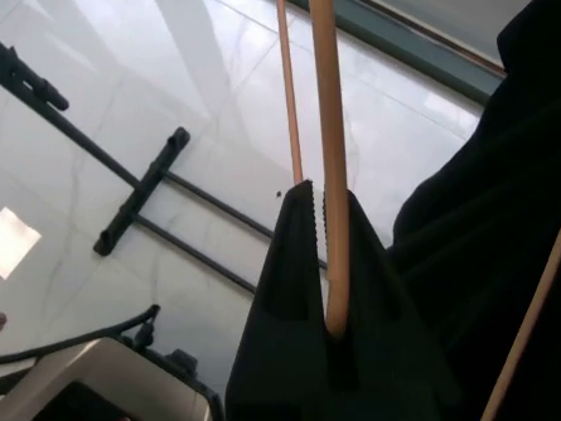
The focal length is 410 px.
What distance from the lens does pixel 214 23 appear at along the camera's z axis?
46.25 inches

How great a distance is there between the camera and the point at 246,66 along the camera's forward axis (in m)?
1.140

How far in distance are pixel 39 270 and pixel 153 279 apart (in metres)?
0.311

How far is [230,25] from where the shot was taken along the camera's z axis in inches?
46.03

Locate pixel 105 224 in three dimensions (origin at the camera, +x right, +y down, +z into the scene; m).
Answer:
(-0.464, 0.038, 1.088)

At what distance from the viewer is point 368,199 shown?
1.041m

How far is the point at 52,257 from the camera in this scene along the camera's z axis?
107.9 centimetres

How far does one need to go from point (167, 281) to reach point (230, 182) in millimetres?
302

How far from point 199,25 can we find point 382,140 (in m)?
0.624

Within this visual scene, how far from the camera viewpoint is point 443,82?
3.504 feet

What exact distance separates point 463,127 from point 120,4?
105.2 cm

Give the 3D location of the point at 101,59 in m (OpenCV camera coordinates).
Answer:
(-0.522, -0.441, 1.185)

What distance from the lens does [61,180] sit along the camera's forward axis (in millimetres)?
1122

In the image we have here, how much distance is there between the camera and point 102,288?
1.054 metres

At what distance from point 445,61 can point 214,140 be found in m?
0.636

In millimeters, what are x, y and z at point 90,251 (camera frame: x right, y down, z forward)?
(-499, 107, 1076)

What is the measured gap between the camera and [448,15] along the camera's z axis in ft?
3.164

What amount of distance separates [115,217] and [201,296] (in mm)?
304
